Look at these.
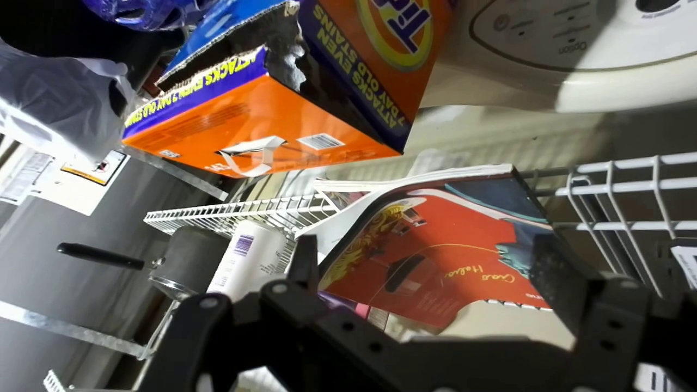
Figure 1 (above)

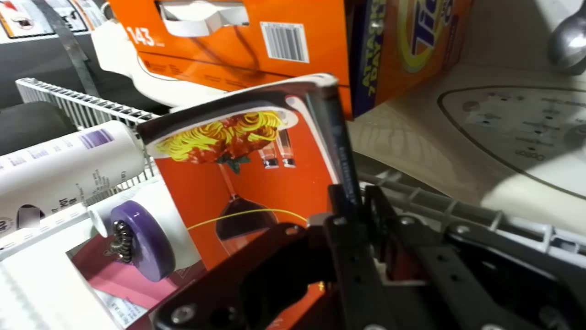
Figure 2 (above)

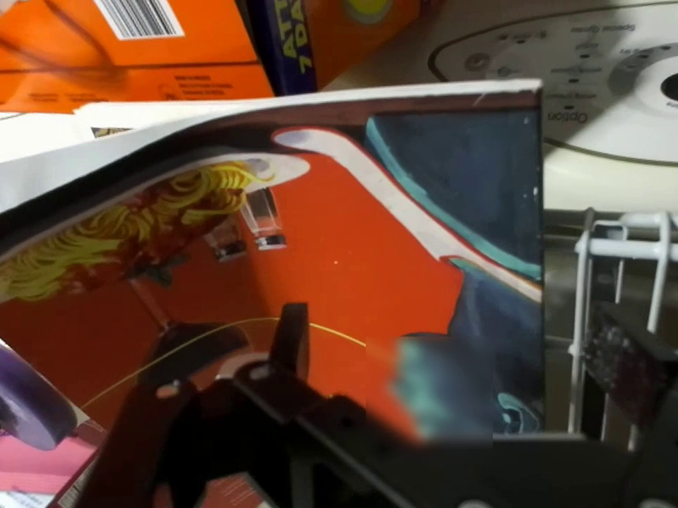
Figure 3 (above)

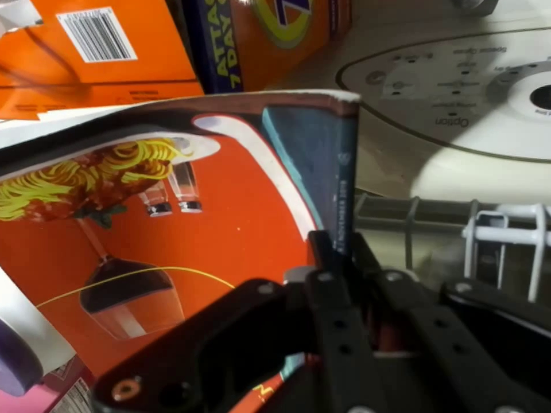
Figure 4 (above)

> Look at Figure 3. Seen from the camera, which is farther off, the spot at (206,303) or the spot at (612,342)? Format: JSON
{"value": "spot at (206,303)"}
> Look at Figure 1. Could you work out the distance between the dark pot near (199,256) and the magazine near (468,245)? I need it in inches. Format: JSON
{"value_in": 21.1}
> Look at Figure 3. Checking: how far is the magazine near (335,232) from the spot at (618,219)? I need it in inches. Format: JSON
{"value_in": 4.1}
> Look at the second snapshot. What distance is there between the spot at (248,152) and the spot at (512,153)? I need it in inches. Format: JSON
{"value_in": 11.3}
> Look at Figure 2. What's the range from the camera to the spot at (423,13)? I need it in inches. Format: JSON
{"value_in": 11.8}
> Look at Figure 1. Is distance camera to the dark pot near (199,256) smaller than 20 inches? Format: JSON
{"value": false}
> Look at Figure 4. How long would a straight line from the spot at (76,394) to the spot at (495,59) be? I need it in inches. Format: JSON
{"value_in": 18.2}
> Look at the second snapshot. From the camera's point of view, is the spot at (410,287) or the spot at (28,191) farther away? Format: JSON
{"value": "spot at (28,191)"}
